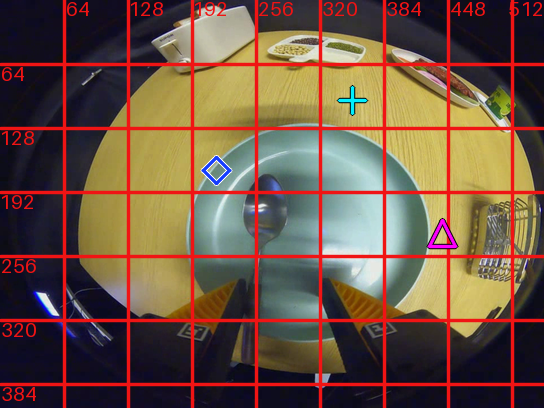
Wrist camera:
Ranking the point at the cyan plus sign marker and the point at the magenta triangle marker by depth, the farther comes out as the point at the cyan plus sign marker.
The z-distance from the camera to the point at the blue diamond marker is 0.155 meters.
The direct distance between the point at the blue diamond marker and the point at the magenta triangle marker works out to 0.236 meters.
